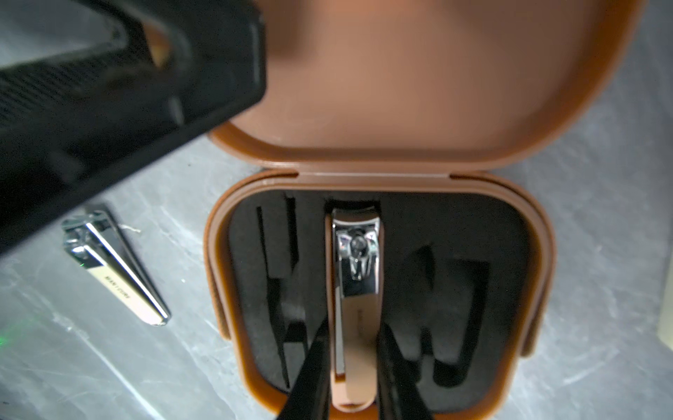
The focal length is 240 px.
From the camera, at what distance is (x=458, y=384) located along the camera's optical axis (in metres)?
0.100

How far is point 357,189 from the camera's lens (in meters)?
0.077

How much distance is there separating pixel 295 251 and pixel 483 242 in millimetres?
69

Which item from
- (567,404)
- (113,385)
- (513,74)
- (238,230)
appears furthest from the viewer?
(113,385)

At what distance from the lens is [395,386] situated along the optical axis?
0.217ft

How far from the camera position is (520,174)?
0.079m

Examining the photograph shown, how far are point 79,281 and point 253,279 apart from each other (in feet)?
0.299

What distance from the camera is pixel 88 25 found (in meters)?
0.073

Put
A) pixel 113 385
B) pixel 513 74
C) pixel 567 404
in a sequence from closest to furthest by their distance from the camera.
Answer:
pixel 513 74, pixel 567 404, pixel 113 385

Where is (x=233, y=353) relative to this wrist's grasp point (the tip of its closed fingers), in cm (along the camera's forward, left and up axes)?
(2.4, 5.5, -1.8)

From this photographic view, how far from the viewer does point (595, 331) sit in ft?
0.321

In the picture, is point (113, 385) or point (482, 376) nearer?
point (482, 376)

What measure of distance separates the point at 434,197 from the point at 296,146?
49mm

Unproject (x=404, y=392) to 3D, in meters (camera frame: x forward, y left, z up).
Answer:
(0.064, -0.018, -0.047)

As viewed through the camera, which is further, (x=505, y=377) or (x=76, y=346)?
(x=76, y=346)

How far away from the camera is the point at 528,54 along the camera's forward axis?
0.065 meters

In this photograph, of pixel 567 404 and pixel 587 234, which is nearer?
pixel 587 234

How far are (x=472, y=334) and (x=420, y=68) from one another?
9.2 centimetres

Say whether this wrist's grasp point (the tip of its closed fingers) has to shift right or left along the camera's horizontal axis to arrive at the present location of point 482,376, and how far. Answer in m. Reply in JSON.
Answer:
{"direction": "right", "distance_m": 0.059}

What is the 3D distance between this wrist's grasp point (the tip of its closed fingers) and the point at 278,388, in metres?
0.046

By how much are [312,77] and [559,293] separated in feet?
0.389

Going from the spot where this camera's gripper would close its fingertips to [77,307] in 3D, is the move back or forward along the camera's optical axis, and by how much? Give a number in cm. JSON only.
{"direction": "forward", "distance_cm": 2.3}

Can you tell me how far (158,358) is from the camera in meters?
0.126

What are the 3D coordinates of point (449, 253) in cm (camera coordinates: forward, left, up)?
(8.5, -4.0, -1.6)

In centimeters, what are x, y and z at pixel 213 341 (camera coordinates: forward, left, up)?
(11.8, 6.3, -6.3)

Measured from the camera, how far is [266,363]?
109 mm

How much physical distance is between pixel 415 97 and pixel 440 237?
0.146 ft
